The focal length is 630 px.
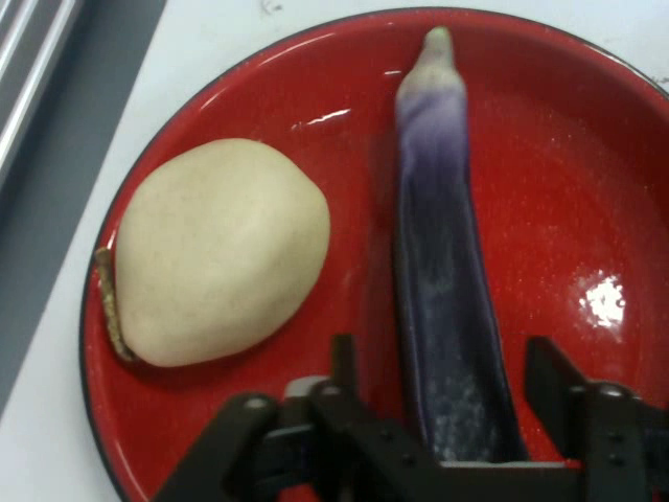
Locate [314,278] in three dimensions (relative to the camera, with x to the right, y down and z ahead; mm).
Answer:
(-8, 11, 241)

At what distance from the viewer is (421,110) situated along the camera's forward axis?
0.25 meters

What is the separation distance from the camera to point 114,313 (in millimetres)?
227

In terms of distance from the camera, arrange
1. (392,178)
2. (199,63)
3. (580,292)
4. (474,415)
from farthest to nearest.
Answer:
(199,63) → (392,178) → (580,292) → (474,415)

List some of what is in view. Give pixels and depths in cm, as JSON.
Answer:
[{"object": "long purple eggplant", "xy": [444, 263], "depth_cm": 22.3}, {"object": "red plate", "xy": [555, 137], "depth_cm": 26.4}, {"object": "beige potato", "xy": [215, 252], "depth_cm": 20.7}]

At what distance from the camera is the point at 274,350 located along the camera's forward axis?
0.842ft

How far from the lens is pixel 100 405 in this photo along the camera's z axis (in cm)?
22.7

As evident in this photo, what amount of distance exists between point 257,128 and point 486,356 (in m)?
0.14

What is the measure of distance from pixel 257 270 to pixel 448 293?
66 mm

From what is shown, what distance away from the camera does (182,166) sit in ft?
0.73

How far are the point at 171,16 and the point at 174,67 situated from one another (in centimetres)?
3.4

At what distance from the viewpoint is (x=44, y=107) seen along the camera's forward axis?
330 mm

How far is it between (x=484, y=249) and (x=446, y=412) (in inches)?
3.22

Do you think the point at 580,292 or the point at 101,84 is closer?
the point at 580,292

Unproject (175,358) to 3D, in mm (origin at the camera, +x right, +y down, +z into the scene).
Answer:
(-56, 38, 221)

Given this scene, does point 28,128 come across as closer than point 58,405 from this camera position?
No

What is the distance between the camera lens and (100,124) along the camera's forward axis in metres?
0.32

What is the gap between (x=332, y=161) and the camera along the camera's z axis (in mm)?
285
